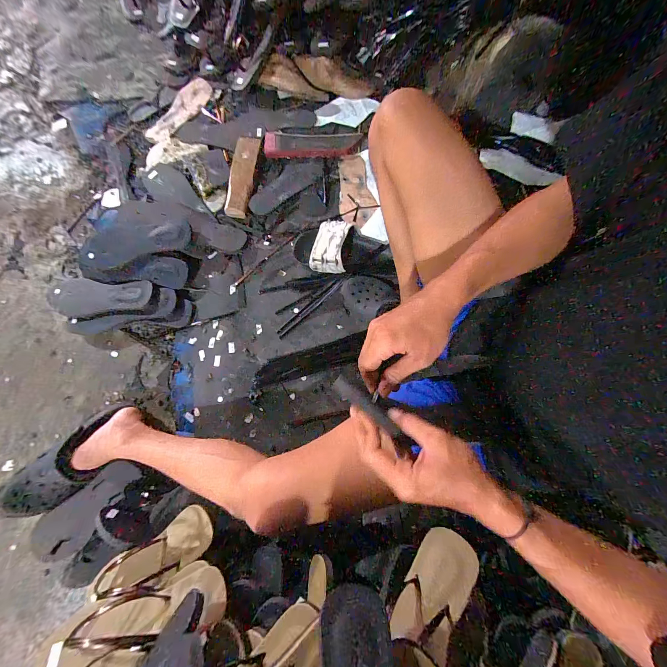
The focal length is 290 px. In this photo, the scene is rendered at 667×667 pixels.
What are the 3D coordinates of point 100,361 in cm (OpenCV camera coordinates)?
(-53.1, 6.4, 66.2)

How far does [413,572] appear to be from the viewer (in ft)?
1.23

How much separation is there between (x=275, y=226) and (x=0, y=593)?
92.5 cm

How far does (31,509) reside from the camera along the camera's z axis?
52.0cm

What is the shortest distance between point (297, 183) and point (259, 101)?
0.32 metres

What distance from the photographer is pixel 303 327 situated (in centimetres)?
65.2

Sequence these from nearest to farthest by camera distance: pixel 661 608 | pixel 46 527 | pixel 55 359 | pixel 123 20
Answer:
pixel 661 608
pixel 46 527
pixel 55 359
pixel 123 20

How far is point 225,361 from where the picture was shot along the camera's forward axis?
0.64 metres

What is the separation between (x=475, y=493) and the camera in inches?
10.28

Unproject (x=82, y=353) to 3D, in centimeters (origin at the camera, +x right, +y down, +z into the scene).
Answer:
(-57.2, 4.5, 66.3)

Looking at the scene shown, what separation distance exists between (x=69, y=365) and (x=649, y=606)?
957mm

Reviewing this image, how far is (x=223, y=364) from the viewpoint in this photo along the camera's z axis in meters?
0.64

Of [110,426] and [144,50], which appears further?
[144,50]

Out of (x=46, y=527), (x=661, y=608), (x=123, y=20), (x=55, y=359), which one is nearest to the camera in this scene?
(x=661, y=608)

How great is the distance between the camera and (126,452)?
0.53 meters

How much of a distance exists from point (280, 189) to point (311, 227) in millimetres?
127

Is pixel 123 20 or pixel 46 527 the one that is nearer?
pixel 46 527

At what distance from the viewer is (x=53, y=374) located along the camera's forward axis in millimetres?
652

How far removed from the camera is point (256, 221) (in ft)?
2.29

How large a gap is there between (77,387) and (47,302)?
0.704 ft

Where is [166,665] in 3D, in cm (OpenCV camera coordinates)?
(-18.4, 36.4, 32.0)

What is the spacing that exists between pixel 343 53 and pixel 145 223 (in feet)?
2.14

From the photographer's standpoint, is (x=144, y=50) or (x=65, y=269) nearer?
(x=65, y=269)
